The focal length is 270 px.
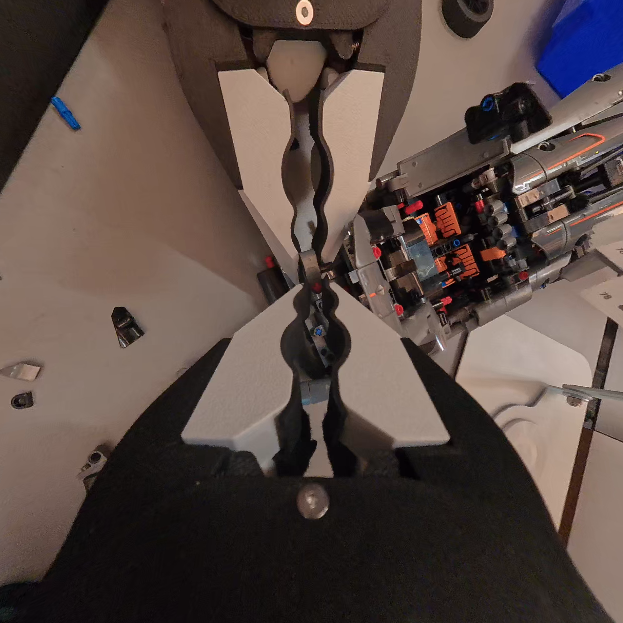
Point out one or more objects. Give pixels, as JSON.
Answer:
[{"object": "tiny red pin", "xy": [316, 287]}]

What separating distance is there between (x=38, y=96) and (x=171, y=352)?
0.156m

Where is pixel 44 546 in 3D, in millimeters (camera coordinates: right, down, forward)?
(-147, 130, 153)

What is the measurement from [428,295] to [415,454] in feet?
0.456

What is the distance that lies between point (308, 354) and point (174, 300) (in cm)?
9.2

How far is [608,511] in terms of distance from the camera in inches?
11.30

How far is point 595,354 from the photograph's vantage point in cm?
28.4

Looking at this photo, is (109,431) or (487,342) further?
(487,342)

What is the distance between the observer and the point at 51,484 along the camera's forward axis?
15.5 centimetres

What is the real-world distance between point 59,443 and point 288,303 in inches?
6.27

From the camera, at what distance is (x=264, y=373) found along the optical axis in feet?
0.264

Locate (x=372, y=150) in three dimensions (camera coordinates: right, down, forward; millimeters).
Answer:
(28, -73, 124)

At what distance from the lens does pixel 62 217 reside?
0.158m

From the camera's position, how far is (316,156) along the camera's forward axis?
0.164 m

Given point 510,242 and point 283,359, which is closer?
point 283,359

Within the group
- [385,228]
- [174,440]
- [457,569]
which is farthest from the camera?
[385,228]

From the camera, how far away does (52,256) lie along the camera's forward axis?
15.7cm

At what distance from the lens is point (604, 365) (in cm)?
29.1
